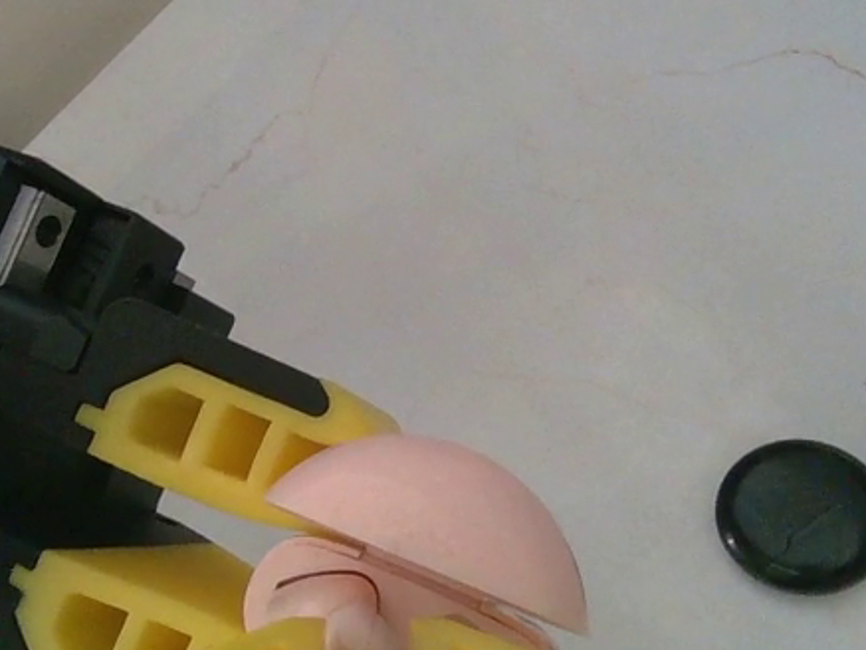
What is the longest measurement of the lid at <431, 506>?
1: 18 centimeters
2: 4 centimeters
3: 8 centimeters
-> 2
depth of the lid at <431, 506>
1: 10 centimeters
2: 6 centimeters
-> 1
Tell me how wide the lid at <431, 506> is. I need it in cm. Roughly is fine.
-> 2 centimeters
